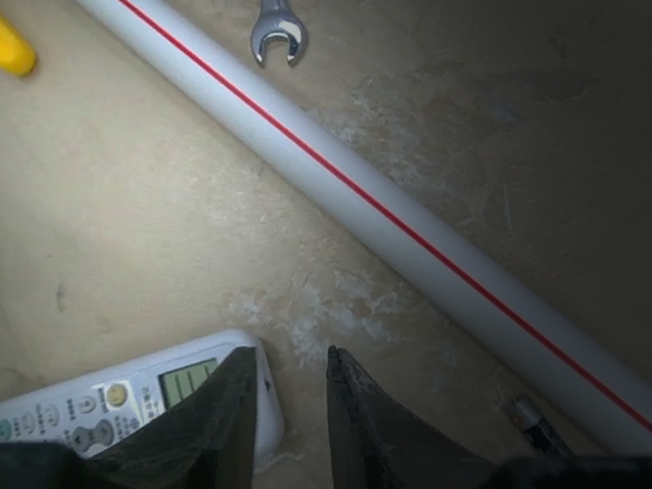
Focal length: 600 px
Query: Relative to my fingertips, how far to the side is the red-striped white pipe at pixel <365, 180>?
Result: Right: 2.6cm
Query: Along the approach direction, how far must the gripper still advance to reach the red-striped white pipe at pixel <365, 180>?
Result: 8.6cm
